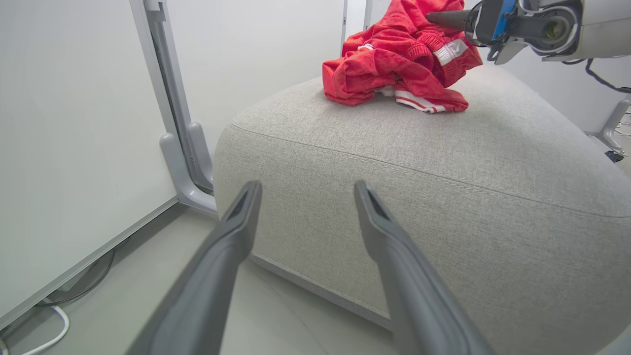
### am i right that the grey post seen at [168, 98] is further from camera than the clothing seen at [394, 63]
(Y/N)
Y.

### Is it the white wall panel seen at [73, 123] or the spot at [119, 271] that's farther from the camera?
The spot at [119, 271].

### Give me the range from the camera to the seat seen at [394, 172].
10.2 in.

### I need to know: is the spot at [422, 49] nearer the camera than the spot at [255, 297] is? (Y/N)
Y.

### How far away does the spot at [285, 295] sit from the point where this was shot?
19.2 in.

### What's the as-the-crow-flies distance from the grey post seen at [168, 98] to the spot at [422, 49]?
21.2 in.

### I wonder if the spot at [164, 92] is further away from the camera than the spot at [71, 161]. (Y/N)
Y.

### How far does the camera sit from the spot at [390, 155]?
10.6 in.

